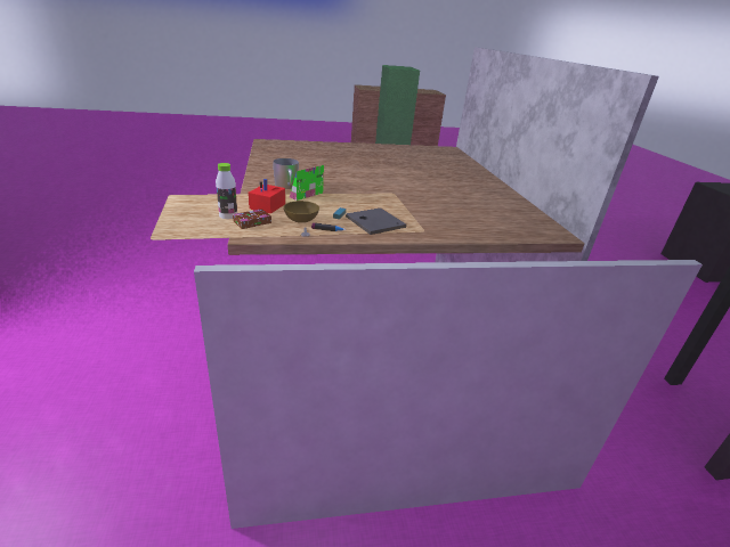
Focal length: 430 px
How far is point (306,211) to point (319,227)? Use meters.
~0.105 meters
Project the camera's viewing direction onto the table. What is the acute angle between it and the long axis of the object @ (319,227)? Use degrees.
~86°
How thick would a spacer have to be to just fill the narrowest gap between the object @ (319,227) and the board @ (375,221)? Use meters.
~0.051 meters
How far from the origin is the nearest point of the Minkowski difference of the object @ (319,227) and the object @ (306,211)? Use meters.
~0.016 meters
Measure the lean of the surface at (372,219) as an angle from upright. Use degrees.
~89°
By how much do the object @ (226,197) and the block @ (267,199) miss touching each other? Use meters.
~0.045 meters
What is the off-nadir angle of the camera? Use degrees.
~60°
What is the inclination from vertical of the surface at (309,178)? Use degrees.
~0°
